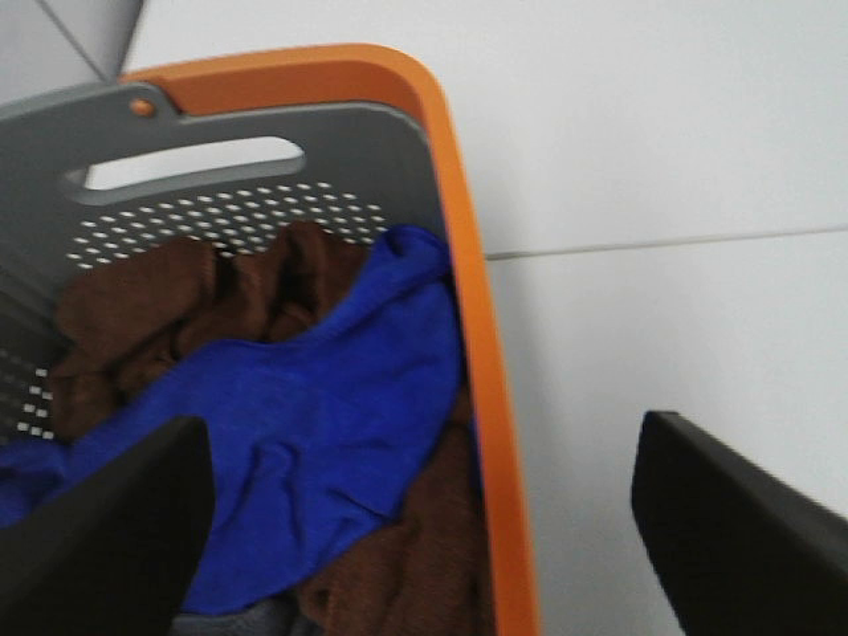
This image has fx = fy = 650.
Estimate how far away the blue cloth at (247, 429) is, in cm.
32.4
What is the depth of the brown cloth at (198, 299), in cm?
36.4
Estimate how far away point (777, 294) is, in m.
0.380
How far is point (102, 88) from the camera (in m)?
0.272
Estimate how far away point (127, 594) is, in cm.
8.9
